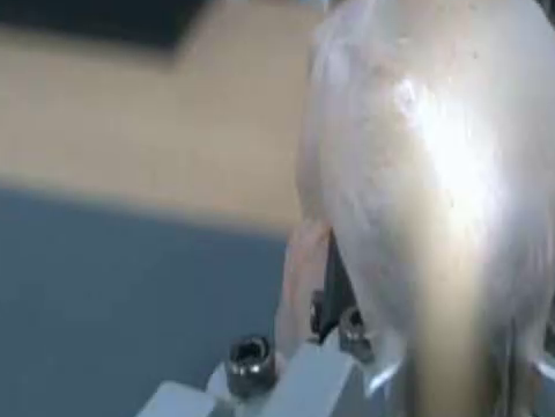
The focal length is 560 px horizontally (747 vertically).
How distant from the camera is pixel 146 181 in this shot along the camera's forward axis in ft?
1.101

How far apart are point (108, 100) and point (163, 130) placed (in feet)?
0.161

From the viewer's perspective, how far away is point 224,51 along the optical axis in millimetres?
429

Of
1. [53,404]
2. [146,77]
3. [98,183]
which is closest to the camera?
[53,404]

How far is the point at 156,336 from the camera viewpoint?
26.5 cm

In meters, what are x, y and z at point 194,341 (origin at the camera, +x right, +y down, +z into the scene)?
(-0.036, 0.044, 0.262)

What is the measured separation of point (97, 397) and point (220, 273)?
6.9 cm

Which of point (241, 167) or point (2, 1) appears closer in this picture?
point (241, 167)

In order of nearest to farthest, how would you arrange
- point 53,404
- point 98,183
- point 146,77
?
point 53,404, point 98,183, point 146,77

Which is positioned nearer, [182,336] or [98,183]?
[182,336]

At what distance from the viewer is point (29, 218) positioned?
1.043 ft

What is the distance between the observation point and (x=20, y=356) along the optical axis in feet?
0.864

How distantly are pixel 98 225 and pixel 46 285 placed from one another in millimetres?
36

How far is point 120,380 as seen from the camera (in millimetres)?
252

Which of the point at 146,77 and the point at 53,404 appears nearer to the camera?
the point at 53,404

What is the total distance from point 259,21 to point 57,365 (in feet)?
0.880

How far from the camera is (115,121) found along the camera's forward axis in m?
0.375

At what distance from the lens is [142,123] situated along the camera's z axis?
0.372 metres

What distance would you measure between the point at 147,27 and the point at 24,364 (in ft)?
0.722

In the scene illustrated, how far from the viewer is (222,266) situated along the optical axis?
290 mm

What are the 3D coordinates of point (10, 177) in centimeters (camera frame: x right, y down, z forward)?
(-14.5, -1.3, 34.1)

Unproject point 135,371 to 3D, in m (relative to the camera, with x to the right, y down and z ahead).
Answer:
(-0.059, 0.052, 0.255)

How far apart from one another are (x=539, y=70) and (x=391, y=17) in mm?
30
